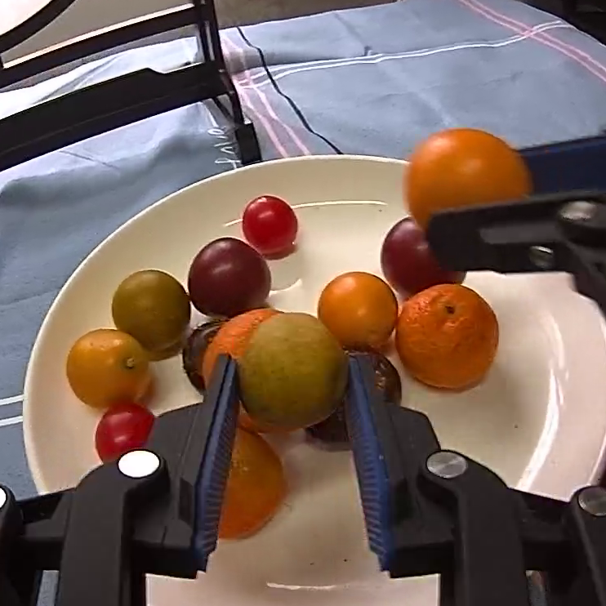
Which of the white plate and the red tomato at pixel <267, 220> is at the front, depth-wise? white plate
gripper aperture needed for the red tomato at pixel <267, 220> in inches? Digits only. 1.2
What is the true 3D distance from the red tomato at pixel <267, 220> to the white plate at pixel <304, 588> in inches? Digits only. 7.0
